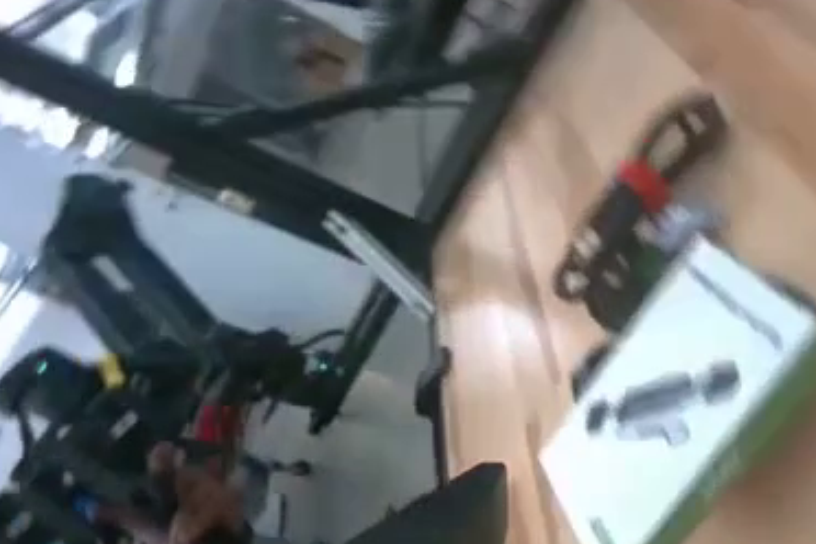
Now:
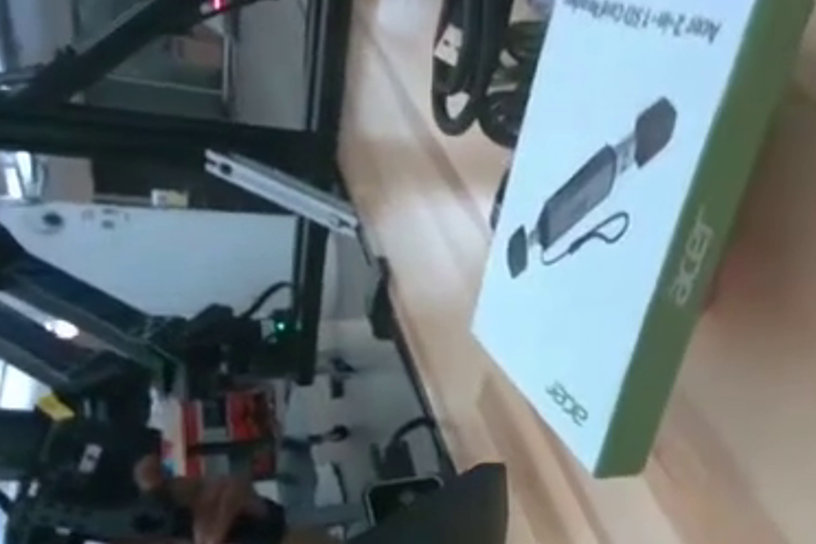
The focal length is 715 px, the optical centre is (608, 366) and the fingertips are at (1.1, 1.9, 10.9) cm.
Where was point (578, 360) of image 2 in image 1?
[620, 509]
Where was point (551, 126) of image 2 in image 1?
[651, 345]
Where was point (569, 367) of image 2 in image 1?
[611, 511]
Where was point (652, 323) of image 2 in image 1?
[683, 506]
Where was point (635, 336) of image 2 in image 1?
[663, 508]
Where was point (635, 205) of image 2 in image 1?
[696, 427]
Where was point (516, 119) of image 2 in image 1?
[620, 318]
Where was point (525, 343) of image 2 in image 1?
[584, 483]
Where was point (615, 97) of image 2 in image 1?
[701, 343]
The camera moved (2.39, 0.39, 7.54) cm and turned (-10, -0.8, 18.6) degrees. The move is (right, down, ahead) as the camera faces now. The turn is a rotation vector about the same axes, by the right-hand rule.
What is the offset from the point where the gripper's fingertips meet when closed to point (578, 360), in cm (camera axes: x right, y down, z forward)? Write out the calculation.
Match in image 1: (620, 509)
Lens distortion: small
With the camera's turn undone = (620, 509) rotated by (10, 0.8, -18.6) degrees = (654, 372)
Parallax in x = 654 - 578 = 76 px
Pixels from centre = 654 - 608 = 46 px
Depth = (focal length × move right - pixels from centre × move ahead) / parallax = (715 × 2.39 - 46 × 7.54) / 76 = (1708.85 - 346.84) / 76 = 1362.01 / 76 = 17.9 cm
Right of the camera = (x - centre x) × depth / focal length = (578 - 608) × 17.9 / 715 = -0.8 cm
Down from the camera = (y - centre y) × depth / focal length = (360 - 366) × 17.9 / 715 = -0.2 cm
Offset = (right, down, depth) - fingertips = (-0.8, -0.2, 17.9) - (1.1, 1.9, 10.9) = (-1.9, -2.1, 7.0) cm
Would the fingertips close on that exact spot? no
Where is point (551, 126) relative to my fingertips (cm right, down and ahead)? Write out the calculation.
Match in image 1: (651, 345)
Lens distortion: small
With the camera's turn undone = (651, 345) rotated by (10, 0.8, -18.6) degrees = (632, 206)
Parallax in x = 632 - 551 = 81 px
Pixels from centre = 632 - 608 = 24 px
Depth = (focal length × move right - pixels from centre × move ahead) / parallax = (715 × 2.39 - 24 × 7.54) / 81 = (1708.85 - 180.96) / 81 = 1527.89 / 81 = 18.9 cm
Right of the camera = (x - centre x) × depth / focal length = (551 - 608) × 18.9 / 715 = -1.5 cm
Down from the camera = (y - centre y) × depth / focal length = (126 - 366) × 18.9 / 715 = -6.3 cm
Offset = (right, down, depth) - fingertips = (-1.5, -6.3, 18.9) - (1.1, 1.9, 10.9) = (-2.6, -8.2, 8.0) cm
Would the fingertips close on that exact spot? no
